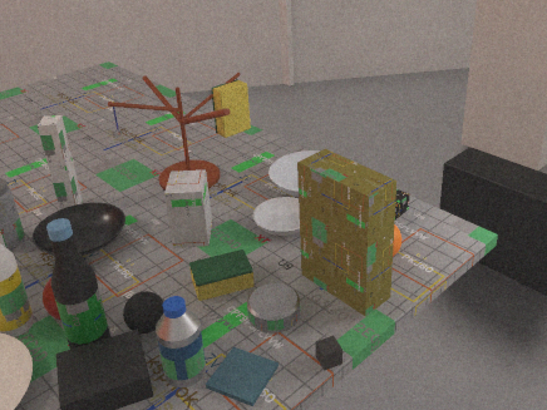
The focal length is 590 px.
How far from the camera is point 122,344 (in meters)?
0.90

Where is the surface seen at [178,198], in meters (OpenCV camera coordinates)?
(-0.172, -0.013, 1.093)

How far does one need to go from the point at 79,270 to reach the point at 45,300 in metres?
0.16

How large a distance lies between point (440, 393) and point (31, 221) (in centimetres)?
135.2

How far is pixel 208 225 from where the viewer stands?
1.17 metres

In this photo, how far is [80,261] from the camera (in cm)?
85.6

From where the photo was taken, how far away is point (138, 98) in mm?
1796

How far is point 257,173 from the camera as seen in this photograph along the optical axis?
1.38 meters

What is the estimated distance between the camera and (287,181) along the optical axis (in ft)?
4.34

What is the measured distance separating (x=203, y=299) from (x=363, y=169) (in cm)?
35.0

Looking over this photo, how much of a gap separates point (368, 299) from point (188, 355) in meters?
0.29

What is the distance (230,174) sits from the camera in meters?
1.38

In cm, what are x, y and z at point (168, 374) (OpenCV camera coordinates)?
(-14.7, 23.7, 86.9)

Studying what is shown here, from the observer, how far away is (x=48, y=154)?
3.950 feet
